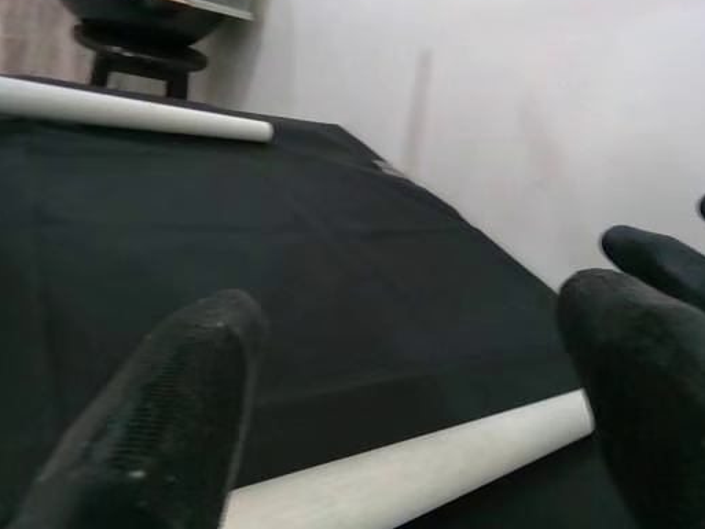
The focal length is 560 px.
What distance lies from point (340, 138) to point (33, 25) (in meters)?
0.863

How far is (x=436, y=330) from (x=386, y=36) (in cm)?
54.9

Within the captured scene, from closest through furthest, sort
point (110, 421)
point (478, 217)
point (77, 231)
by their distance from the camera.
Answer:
1. point (110, 421)
2. point (77, 231)
3. point (478, 217)

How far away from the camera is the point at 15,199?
1.435 ft

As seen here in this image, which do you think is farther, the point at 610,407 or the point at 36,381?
the point at 36,381

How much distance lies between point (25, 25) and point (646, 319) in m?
1.485

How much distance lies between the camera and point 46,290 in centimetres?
35.6

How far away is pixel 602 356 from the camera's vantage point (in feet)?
0.263

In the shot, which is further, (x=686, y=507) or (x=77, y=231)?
(x=77, y=231)

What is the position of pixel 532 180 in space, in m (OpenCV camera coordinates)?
(0.204, -0.095, 0.622)

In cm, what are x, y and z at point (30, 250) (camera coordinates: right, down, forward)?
(-21.7, -1.0, 38.7)

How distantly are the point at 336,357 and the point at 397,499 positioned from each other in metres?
0.135

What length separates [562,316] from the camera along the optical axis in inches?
3.84

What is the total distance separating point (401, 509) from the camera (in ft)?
0.815

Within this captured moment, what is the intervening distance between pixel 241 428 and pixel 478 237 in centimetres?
61.2

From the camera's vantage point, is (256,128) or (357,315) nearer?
(357,315)

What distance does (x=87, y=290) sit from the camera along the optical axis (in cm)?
36.6

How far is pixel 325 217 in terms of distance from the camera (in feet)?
1.865

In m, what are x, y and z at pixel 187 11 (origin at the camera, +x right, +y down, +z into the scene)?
(-0.316, -0.486, 1.068)

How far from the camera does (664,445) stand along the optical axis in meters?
0.067

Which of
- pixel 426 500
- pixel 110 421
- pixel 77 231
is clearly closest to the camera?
pixel 110 421

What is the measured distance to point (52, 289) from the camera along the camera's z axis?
359 mm

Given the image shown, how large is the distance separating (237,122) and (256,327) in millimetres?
664
